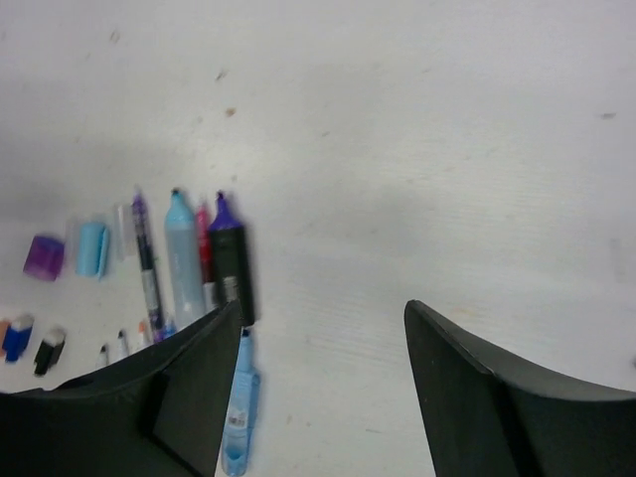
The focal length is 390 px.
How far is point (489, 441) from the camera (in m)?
0.075
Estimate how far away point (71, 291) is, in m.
0.315
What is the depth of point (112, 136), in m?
0.295
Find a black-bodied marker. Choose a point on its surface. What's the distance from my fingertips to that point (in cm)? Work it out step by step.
Where the fingertips would meet: pixel (322, 291), depth ~ 14.9 cm
Black-bodied marker: pixel (226, 233), depth ~ 27.1 cm
Ahead = object depth - fingertip depth = 27.1 - 14.9 = 12.2 cm
Right of the fingertips ~ -6.8 cm
Down from the fingertips ~ -2.6 cm
Straight-line distance = sqrt(ahead**2 + right**2 + down**2) = sqrt(12.2**2 + (-6.8)**2 + (-2.6)**2) = 14.2 cm
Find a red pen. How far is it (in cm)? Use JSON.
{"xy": [202, 213], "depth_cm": 28.3}
